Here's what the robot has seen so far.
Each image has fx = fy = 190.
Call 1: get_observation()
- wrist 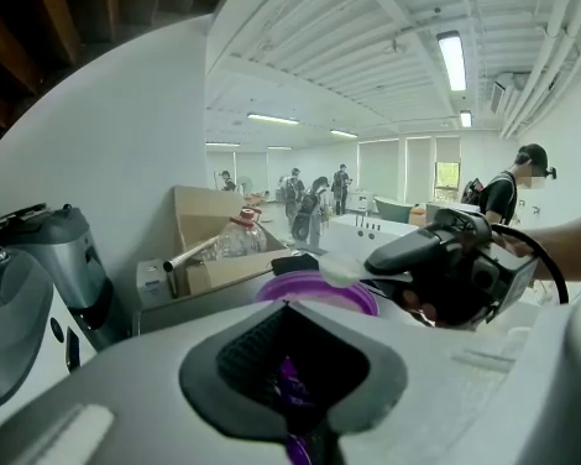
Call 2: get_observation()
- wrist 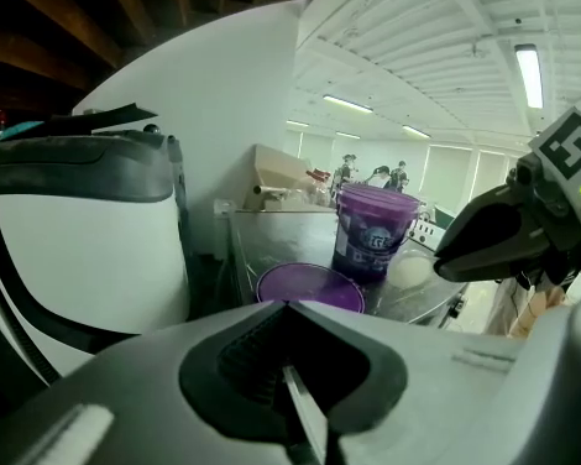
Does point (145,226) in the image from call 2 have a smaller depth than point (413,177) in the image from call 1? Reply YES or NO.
YES
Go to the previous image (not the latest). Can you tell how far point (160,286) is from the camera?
around 2.6 feet
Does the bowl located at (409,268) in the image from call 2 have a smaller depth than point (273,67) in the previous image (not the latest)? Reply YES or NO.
YES
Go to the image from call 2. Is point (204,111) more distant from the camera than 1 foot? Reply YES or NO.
YES
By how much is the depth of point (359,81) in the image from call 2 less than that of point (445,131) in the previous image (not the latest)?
3.8 feet
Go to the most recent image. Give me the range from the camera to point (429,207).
around 15.2 feet
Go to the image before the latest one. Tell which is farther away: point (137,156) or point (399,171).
point (399,171)
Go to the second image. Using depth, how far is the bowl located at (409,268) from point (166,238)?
around 1.7 feet
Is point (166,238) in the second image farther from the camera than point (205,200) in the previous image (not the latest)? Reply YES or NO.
NO
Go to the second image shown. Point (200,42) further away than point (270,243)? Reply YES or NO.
YES
